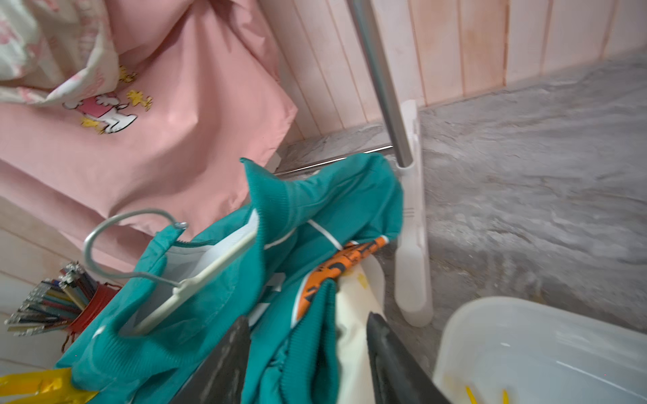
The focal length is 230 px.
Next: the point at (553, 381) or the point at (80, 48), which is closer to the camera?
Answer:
the point at (553, 381)
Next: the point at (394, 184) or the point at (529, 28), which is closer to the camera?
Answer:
the point at (394, 184)
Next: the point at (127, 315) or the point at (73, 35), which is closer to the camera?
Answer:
the point at (127, 315)
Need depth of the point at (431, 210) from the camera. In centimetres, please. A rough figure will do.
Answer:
33 cm
